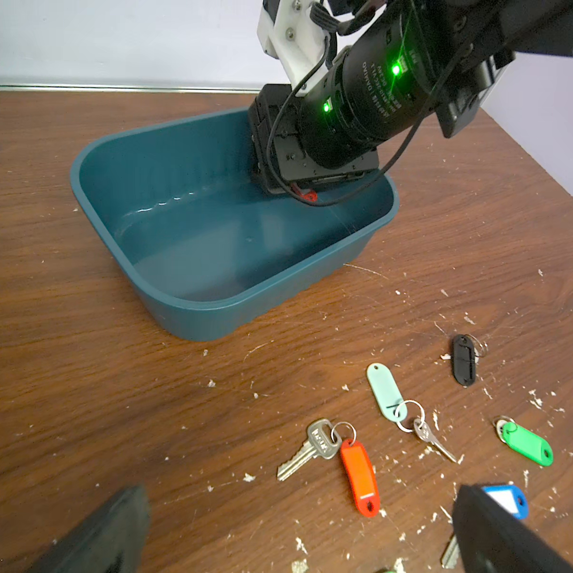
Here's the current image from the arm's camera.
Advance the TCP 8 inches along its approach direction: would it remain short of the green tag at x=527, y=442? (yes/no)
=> no
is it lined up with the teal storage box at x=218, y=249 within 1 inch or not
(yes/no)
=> no
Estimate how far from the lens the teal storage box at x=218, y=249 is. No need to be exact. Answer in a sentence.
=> It's about 12 inches away.
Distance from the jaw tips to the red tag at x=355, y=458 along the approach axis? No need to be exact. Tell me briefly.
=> About 4 inches along the axis.
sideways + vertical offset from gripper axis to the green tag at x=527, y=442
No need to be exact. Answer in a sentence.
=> Move the gripper 8 inches to the right and 5 inches down.
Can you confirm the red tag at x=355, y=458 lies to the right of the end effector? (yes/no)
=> yes
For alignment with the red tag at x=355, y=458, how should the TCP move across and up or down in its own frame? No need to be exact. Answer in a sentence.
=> Aligning the claw with the red tag at x=355, y=458 in the gripper's frame takes 2 inches to the right and 4 inches down.
